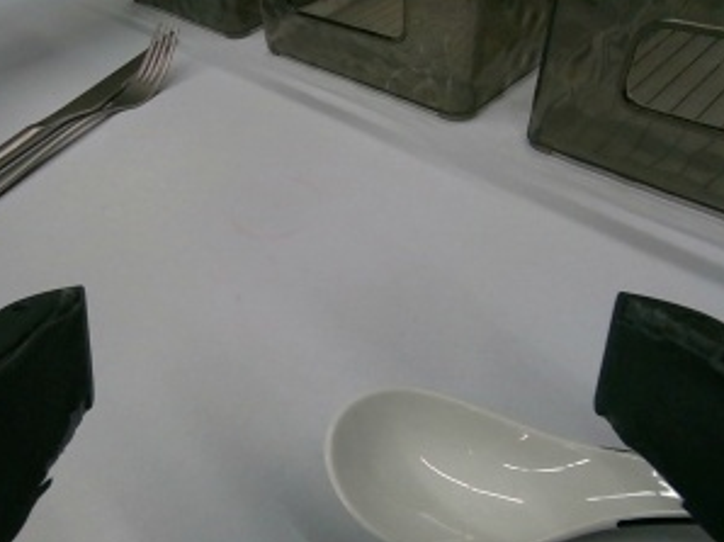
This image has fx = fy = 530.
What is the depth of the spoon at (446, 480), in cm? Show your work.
Physical size ≈ 6.8 cm
Edge pixels: (325, 444), (607, 528)
Apparent size = √((607 − 325)² + (528 − 444)²) = 294 px
Depth = focal length × physical size / apparent size = 530 × 6.8 / 294 = 12.3 cm
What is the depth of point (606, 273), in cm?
17.7
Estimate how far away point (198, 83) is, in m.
0.320
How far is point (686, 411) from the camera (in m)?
0.070
